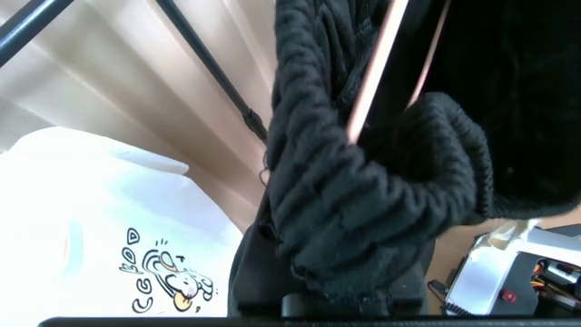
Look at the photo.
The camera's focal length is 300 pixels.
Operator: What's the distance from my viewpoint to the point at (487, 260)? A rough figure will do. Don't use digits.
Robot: eighty-seven centimetres
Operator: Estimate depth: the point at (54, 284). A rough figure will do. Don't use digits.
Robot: thirty-nine centimetres
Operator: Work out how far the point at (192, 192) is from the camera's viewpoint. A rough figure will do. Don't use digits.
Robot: seventy-six centimetres
